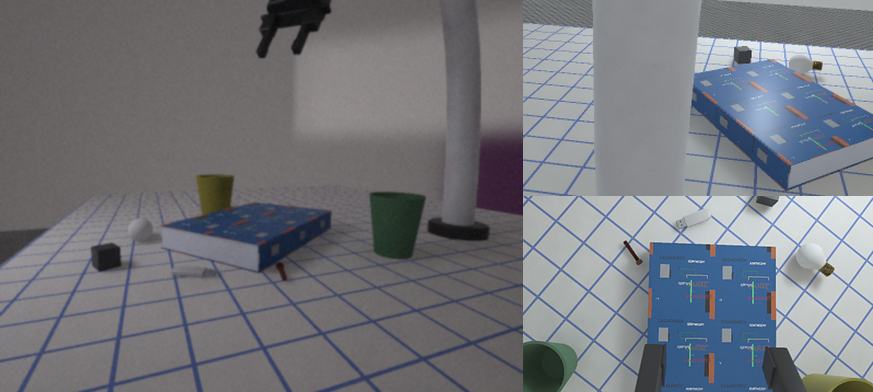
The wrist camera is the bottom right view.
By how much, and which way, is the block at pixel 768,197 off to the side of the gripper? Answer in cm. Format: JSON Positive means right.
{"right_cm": 9.7}
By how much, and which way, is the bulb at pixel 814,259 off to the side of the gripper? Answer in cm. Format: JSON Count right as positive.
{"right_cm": 15.7}
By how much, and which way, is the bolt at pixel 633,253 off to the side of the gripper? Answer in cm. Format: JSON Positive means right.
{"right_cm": -9.1}
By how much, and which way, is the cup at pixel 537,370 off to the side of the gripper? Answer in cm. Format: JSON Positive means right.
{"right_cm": -20.8}
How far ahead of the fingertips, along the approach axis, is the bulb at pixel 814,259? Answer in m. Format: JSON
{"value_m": 0.272}
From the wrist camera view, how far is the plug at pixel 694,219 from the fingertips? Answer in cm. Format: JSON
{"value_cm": 31.3}
